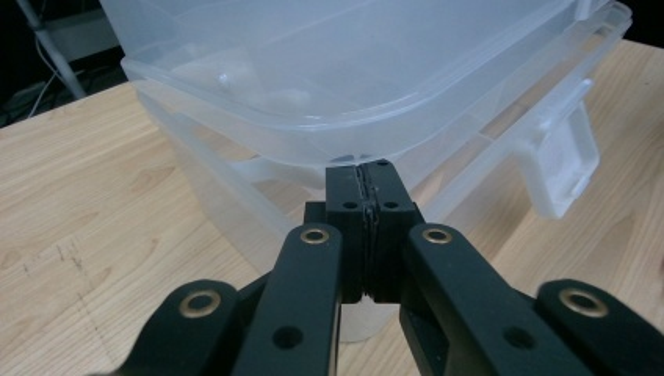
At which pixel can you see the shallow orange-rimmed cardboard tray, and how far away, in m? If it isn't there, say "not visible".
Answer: not visible
How far is the latch at (558, 165) from point (75, 58), in m? If it isn't there, say "not visible".
Answer: 1.675
What distance separates point (220, 263) from the camera, in m?
Answer: 0.228
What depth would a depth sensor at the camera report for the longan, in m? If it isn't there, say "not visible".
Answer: not visible
